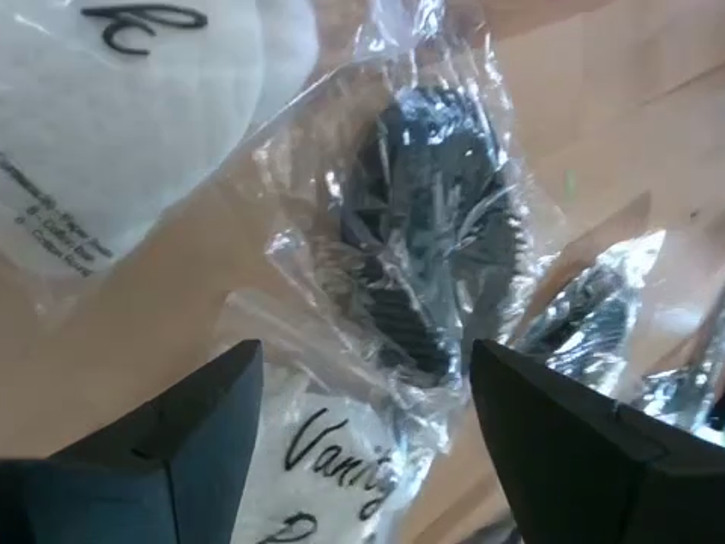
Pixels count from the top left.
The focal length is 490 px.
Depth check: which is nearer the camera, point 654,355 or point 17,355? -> point 17,355
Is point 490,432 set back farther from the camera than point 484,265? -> no
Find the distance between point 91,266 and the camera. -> 86 mm
